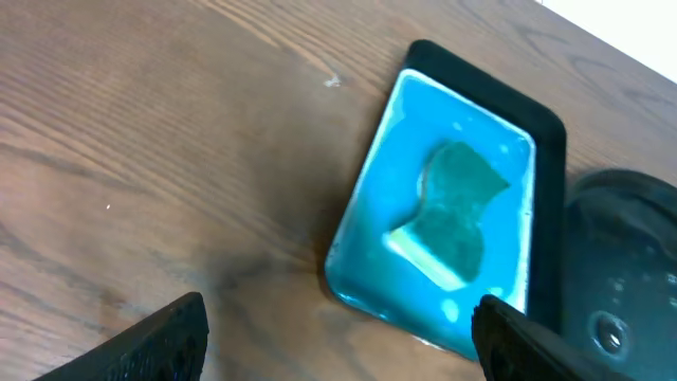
(1) What is the separation between the fingertips and the tray seen at x=423, y=201?
Solution: The tray seen at x=423, y=201 is 19.9 centimeters away.
